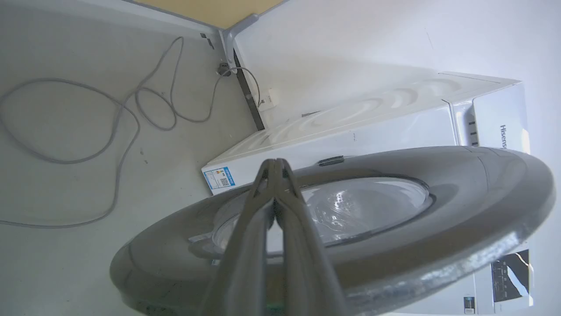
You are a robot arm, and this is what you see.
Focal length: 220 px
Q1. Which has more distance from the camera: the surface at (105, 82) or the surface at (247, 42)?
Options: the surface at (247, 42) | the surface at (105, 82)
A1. the surface at (247, 42)

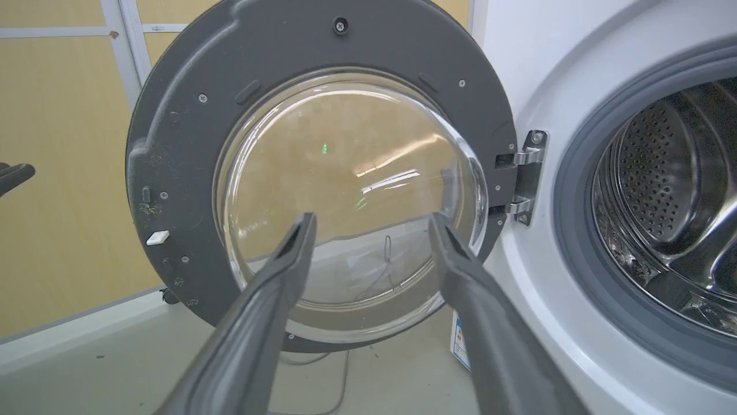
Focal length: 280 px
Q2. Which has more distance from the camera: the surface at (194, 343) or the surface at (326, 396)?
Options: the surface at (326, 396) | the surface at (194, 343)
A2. the surface at (194, 343)

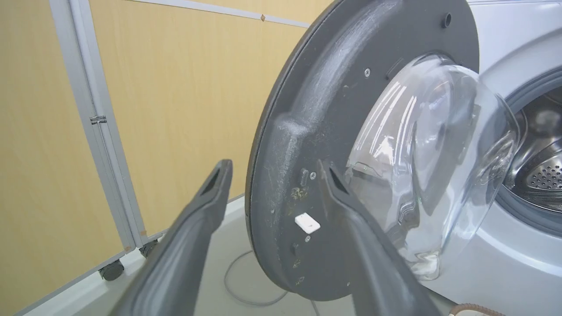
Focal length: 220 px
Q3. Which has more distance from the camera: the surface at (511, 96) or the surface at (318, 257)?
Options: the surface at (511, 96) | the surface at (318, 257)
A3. the surface at (511, 96)

